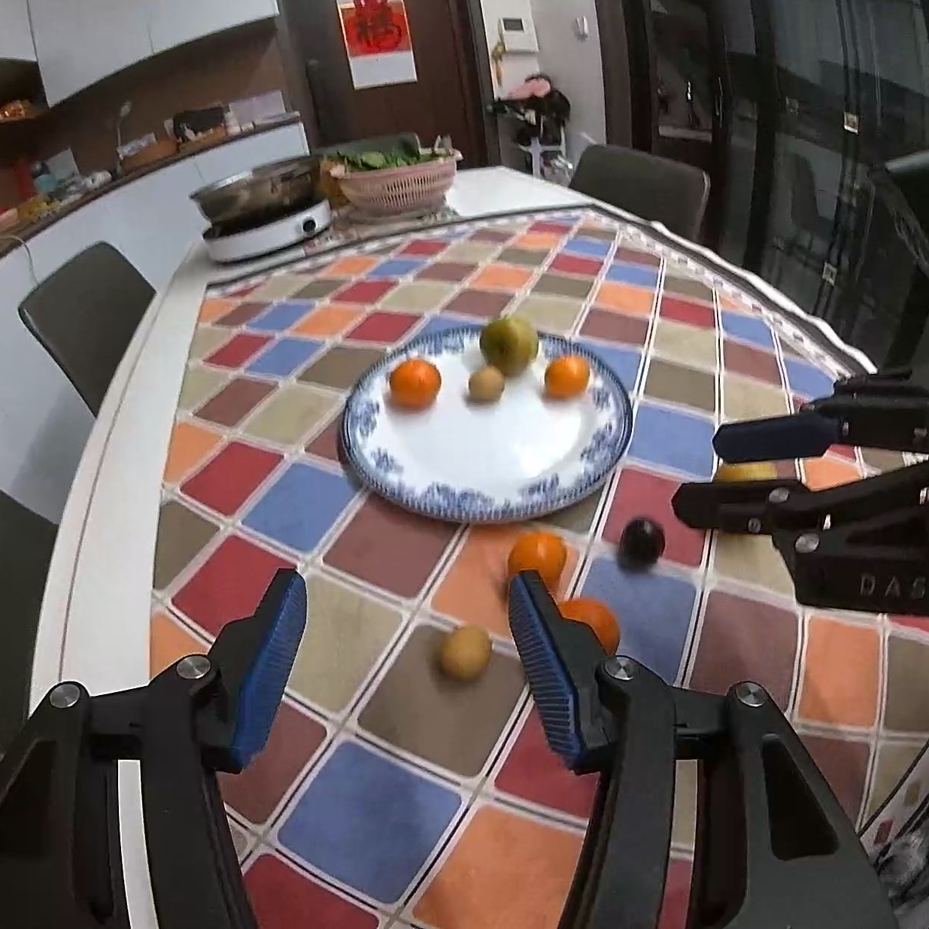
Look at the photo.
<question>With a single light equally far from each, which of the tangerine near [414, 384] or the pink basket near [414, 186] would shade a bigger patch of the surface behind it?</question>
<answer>the pink basket</answer>
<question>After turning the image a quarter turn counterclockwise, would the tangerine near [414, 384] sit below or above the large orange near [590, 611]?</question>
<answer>below</answer>
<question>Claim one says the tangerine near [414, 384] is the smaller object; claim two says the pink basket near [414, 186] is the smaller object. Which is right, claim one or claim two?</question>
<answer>claim one</answer>
